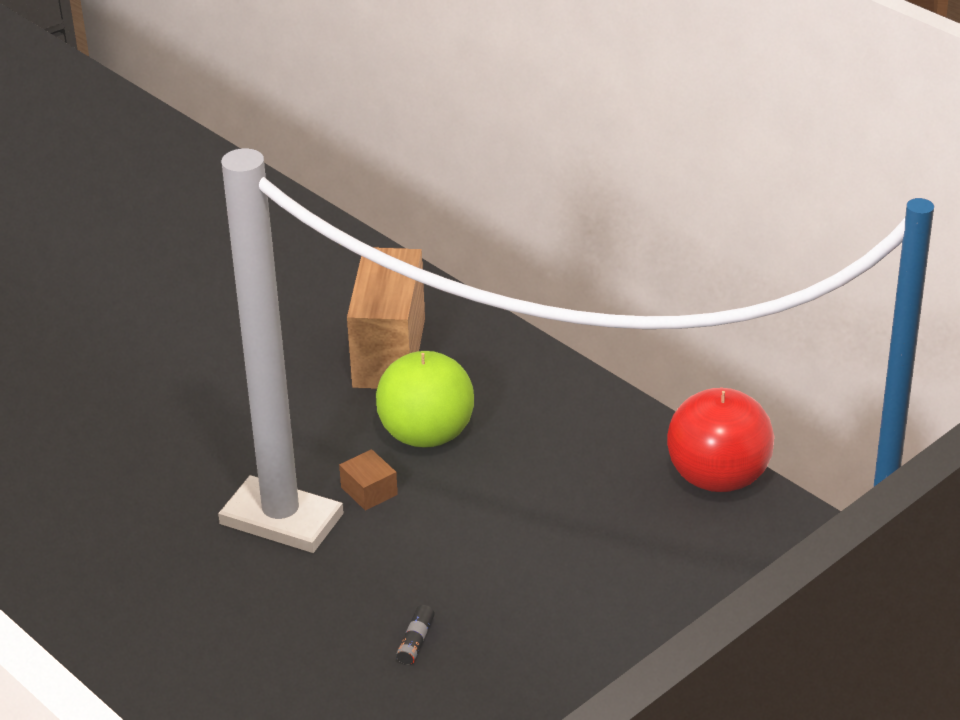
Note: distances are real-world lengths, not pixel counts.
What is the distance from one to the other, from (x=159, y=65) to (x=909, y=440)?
1263 mm

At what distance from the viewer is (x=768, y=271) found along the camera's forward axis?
2.189 metres

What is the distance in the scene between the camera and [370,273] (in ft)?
6.040

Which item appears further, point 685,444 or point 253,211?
point 685,444

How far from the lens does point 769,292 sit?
2.203m

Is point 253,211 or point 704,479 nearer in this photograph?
point 253,211

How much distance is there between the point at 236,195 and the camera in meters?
1.501

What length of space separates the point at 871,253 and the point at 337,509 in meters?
0.552

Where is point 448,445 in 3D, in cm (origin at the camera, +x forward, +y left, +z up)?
(177.5, 2.6, -7.1)

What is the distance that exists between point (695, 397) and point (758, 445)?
0.064 m

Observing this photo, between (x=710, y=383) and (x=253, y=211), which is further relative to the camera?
(x=710, y=383)

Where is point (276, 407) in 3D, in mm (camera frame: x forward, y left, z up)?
(1620, 153, -36)

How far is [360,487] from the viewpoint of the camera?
1704mm

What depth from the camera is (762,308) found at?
1.373 metres

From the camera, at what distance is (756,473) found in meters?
1.691

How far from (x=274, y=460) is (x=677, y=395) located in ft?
2.750

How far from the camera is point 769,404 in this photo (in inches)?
89.92

